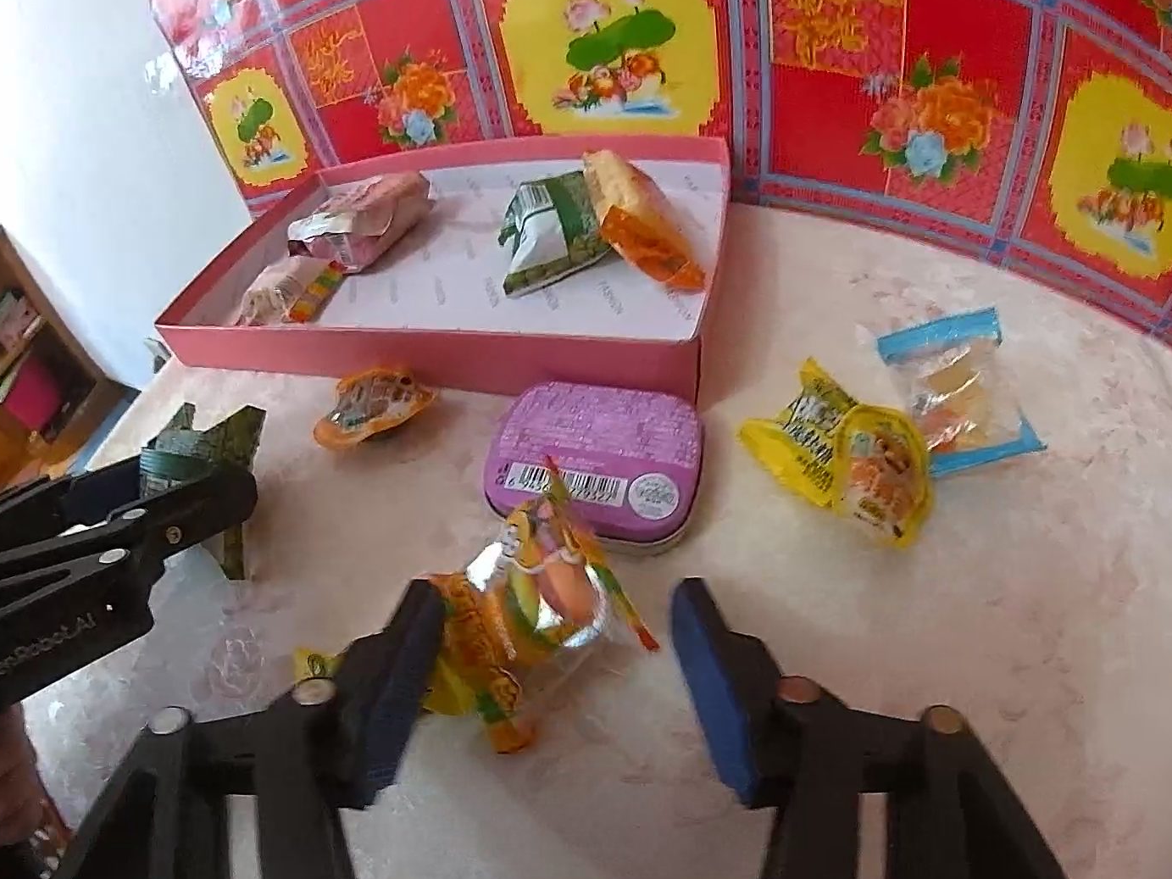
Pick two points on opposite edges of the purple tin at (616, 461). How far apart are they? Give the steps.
Physical size ≈ 5.8 cm
Edge pixels: (497, 433), (699, 482)
Apparent size = √((699 - 497)² + (482 - 433)²) = 208 px
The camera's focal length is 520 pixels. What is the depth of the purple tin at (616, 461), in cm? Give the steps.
Distance from the camera = focal length × physical size / apparent size = 520 × 5.8 / 208 = 14.5 cm
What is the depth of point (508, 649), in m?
0.11
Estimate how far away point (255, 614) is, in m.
0.14
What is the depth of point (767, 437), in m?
0.14
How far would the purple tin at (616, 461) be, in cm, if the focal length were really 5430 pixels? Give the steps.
Distance from the camera = focal length × physical size / apparent size = 5430 × 5.8 / 208 = 151.4 cm
